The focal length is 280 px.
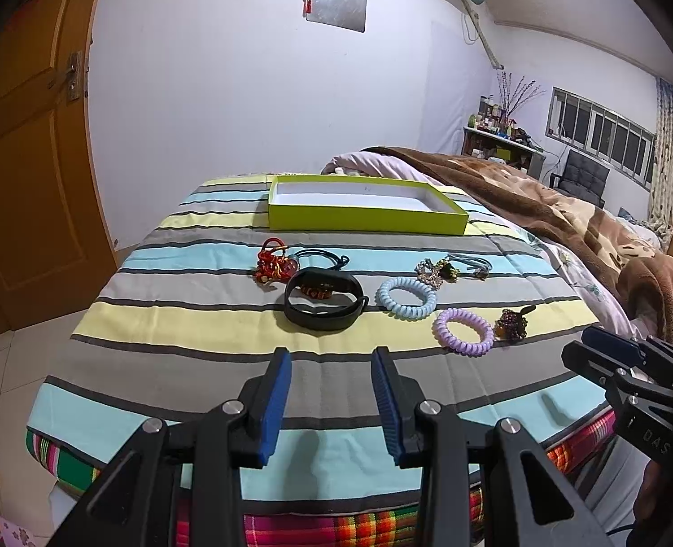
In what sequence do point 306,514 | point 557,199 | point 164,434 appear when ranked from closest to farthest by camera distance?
point 164,434, point 306,514, point 557,199

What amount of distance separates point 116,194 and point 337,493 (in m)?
1.407

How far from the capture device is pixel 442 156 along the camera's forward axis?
0.991 meters

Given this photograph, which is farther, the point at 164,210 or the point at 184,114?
the point at 164,210

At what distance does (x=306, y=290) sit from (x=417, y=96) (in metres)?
2.003

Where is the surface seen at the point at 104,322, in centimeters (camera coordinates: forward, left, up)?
(17.7, 20.5, -4.2)

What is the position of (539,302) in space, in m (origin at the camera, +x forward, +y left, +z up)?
(0.259, -0.239, -0.031)

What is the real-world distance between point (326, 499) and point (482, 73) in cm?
306.6

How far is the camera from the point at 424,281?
269mm

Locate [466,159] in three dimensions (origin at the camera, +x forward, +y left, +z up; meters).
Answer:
(1.050, -0.574, 0.504)

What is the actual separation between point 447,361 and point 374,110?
174.3 centimetres

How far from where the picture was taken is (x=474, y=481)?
0.348ft

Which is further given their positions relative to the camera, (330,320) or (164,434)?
(330,320)

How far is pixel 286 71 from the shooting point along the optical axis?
1111mm

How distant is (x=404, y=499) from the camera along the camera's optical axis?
0.336 ft

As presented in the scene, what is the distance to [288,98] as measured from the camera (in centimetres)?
120.4

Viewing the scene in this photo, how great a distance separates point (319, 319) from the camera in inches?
7.94

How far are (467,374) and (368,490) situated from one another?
4.39 inches

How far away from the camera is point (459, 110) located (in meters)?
1.953

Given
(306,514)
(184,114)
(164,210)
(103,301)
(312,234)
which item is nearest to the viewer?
(306,514)

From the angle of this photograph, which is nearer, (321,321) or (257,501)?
(257,501)

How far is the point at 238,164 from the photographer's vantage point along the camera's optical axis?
124.9 cm

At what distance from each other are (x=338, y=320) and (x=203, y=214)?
285mm
